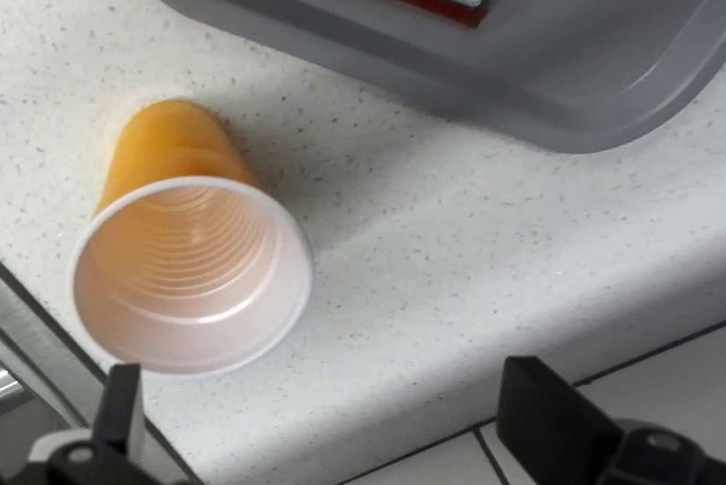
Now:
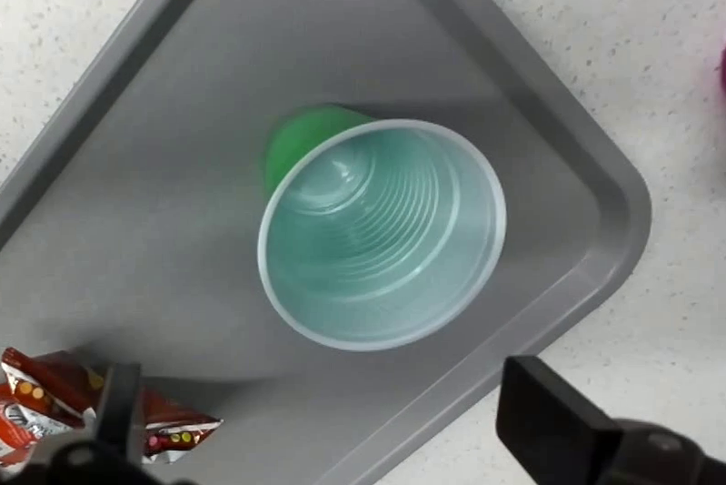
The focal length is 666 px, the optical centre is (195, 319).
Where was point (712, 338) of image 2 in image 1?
out of view
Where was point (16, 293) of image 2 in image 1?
out of view
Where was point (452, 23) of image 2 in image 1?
out of view
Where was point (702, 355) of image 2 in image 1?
out of view
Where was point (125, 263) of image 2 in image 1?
out of view
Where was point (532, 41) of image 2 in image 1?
out of view
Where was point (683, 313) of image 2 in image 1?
out of view
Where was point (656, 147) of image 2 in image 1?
out of view
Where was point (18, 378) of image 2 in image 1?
out of view
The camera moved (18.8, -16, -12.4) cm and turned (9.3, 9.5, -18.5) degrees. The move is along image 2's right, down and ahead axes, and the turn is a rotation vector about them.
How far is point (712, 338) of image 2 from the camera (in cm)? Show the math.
Match in image 1: out of view, so can't triangulate
Estimated depth ≈ 42.5 cm
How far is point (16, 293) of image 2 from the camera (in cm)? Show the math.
Match in image 1: out of view, so can't triangulate
Estimated depth ≈ 39.5 cm
